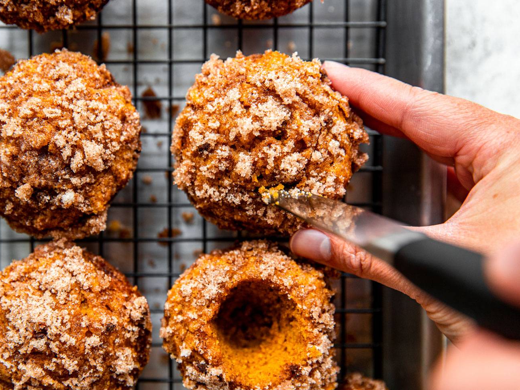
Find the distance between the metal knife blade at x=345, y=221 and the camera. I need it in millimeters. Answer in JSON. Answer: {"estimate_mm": 212}
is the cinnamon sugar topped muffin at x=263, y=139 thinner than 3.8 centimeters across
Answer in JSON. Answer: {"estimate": false}
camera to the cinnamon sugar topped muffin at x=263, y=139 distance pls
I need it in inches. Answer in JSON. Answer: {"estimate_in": 9}
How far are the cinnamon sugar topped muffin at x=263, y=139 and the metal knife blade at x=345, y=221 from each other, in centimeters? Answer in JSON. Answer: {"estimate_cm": 4}
